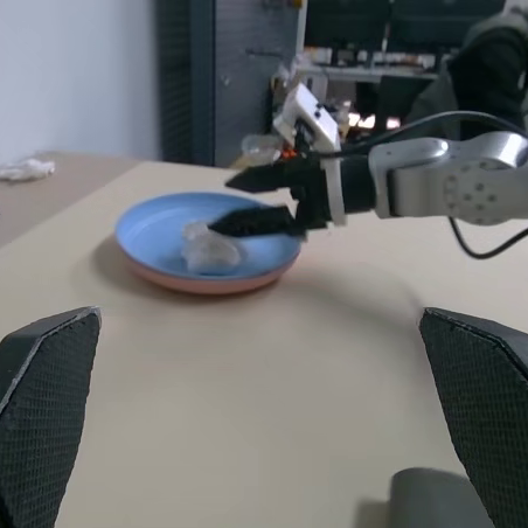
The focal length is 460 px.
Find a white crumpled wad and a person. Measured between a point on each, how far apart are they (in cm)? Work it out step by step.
White crumpled wad: pixel (208, 245), depth: about 42.6 cm
Person: pixel (514, 47), depth: about 103.3 cm
Offset in the image plane: about 84.8 cm
Depth offset = 103.3 - 42.6 = 60.7 cm
Total distance = sqrt(offset in the image plane^2 + depth offset^2) = sqrt(84.8^2 + 60.7^2) = 104.3 cm
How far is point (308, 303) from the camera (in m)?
0.408
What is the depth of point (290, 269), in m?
0.459
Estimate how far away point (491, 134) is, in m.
0.338
